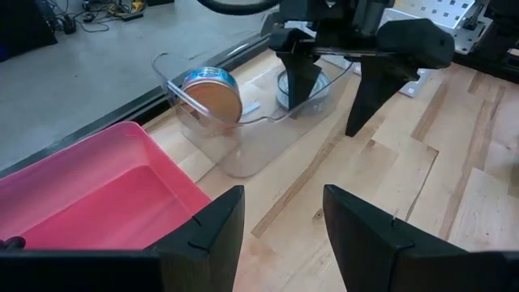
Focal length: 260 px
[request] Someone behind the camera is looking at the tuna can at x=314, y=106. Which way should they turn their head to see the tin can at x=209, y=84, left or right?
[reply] Left
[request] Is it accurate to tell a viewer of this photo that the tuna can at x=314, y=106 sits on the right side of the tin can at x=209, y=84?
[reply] Yes
